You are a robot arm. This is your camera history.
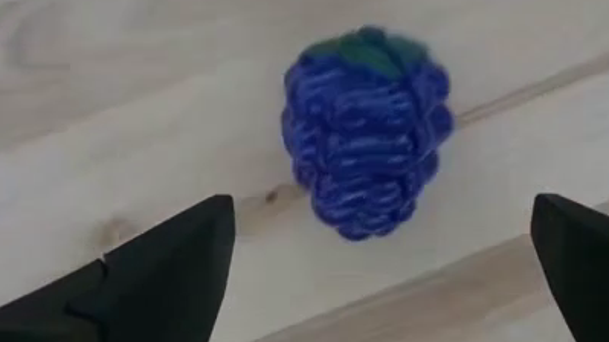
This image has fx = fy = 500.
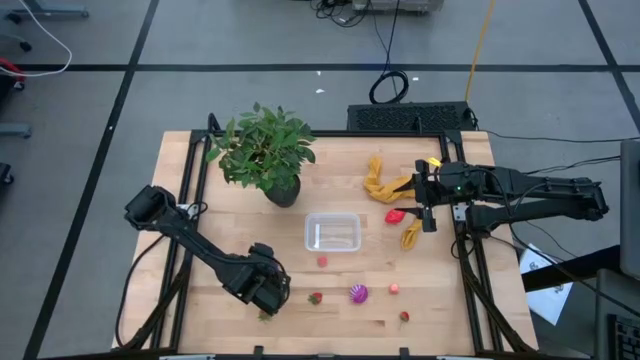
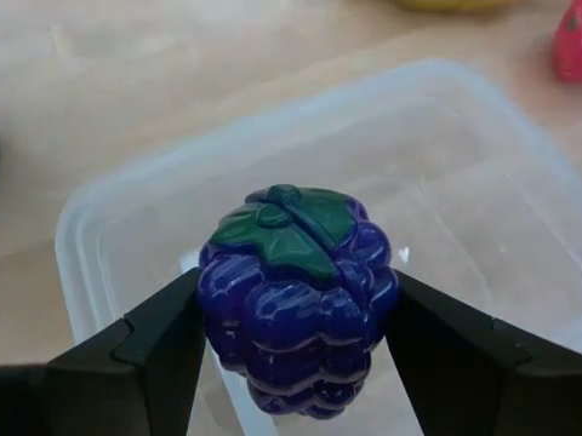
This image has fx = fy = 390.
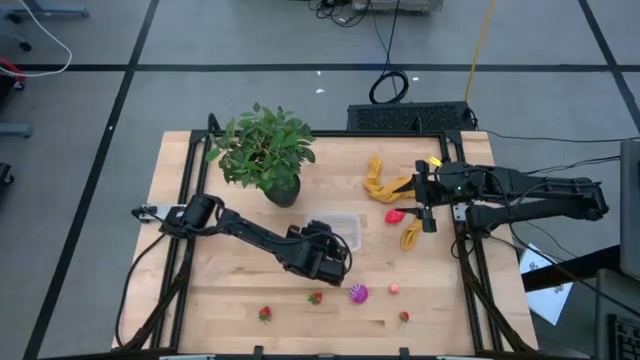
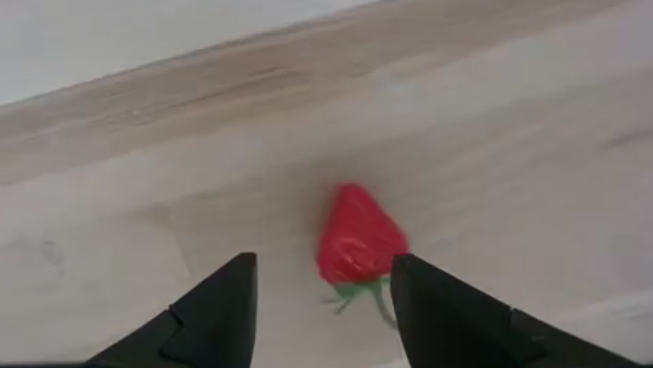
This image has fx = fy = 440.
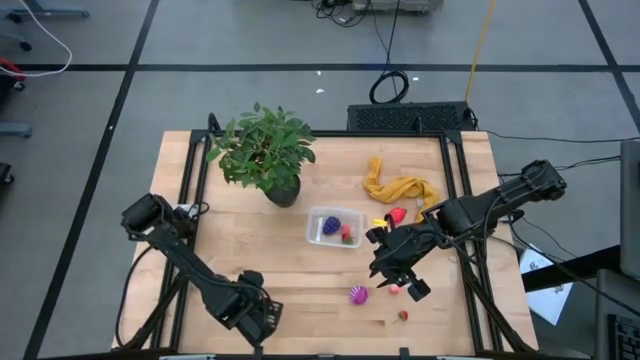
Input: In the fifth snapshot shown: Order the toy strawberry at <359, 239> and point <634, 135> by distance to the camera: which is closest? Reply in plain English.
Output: Of the toy strawberry at <359, 239> and point <634, 135>, the camera is closer to the toy strawberry at <359, 239>.
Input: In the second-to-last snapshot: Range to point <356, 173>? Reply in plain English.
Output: The distance from the camera to point <356, 173> is 0.167 m.
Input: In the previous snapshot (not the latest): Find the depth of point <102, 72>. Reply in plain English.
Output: Point <102, 72> has a depth from the camera of 0.142 m.
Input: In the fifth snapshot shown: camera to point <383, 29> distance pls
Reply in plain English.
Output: As far as I can tell, point <383, 29> is 0.155 m from the camera.
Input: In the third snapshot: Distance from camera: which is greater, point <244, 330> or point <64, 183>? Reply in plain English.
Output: Between point <64, 183> and point <244, 330>, the one that lies farther from the camera is point <64, 183>.
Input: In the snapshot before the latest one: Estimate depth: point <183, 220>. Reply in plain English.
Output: Along the camera's viewing axis, point <183, 220> is 0.160 m out.
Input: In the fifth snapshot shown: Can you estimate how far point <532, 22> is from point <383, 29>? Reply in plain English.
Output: A straight line from point <383, 29> to point <532, 22> would be 0.054 m long.
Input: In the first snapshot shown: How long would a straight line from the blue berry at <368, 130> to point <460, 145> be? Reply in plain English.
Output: Point <460, 145> lies at a distance from the blue berry at <368, 130> of about 0.056 m.
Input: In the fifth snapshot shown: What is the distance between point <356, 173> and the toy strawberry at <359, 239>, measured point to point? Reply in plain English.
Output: Taking depth into account, point <356, 173> and the toy strawberry at <359, 239> are 0.027 m apart.
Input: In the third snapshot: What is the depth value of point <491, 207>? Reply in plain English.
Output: The range from the camera to point <491, 207> is 0.198 m.
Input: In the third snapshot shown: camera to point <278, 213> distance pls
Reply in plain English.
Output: Along the camera's viewing axis, point <278, 213> is 0.086 m out.
